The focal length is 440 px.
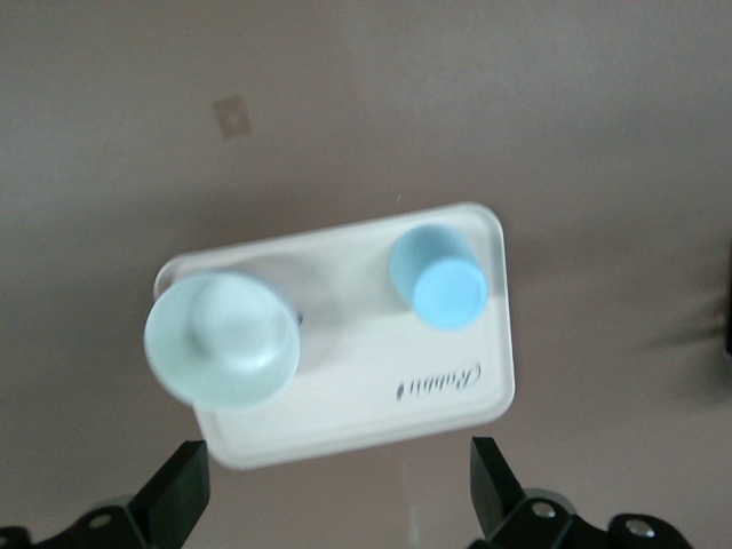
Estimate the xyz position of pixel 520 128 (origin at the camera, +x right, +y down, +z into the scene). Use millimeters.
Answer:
(127, -127, 371)

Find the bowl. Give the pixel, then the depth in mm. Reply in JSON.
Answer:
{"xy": [222, 340], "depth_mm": 394}

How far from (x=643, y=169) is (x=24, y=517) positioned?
2.258ft

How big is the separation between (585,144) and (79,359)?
49.2cm

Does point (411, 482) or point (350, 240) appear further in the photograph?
point (411, 482)

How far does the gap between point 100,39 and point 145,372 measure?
28.0cm

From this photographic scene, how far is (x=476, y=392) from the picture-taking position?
1.457 ft

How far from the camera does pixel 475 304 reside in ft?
1.038

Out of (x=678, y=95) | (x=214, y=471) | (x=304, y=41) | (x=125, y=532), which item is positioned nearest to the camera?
(x=125, y=532)

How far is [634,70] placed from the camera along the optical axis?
36.3 centimetres

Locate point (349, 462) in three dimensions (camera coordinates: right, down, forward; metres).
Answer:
(-0.021, 0.191, 0.460)

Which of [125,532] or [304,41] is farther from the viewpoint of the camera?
[304,41]

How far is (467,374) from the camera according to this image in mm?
437

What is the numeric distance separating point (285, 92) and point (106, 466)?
1.311 ft

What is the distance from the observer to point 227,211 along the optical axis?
0.374 m

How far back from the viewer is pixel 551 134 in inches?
14.74

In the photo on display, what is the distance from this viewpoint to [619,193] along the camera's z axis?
0.394 m

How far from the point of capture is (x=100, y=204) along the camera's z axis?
14.37 inches
